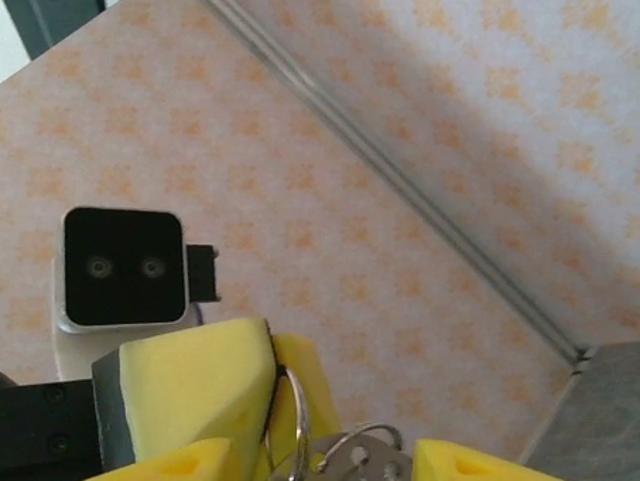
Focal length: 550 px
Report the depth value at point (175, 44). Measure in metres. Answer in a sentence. The depth of point (175, 44) is 0.895 metres.
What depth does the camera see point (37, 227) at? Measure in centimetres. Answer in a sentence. The camera is separated from point (37, 227) by 77.8 centimetres.
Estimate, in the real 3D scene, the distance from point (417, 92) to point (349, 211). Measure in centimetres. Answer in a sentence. Taking depth into account, point (417, 92) and point (349, 211) are 22.3 centimetres apart.
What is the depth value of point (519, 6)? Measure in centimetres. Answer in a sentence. The z-distance from the camera to point (519, 6) is 57.2 centimetres.
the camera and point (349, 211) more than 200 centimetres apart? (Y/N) N
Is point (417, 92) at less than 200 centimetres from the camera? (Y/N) Y
